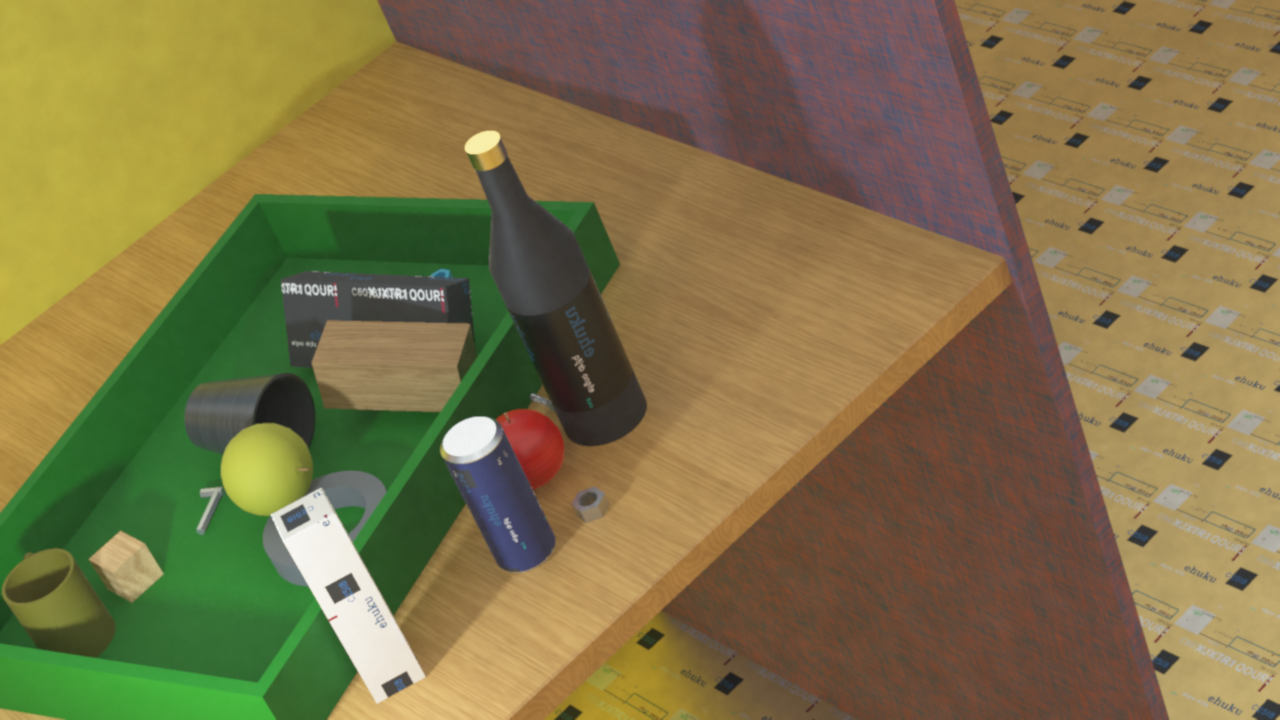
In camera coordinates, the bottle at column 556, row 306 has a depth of two hundred ten centimetres.
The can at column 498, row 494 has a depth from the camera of two hundred five centimetres.
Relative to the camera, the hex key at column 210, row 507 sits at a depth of two hundred twenty-nine centimetres.
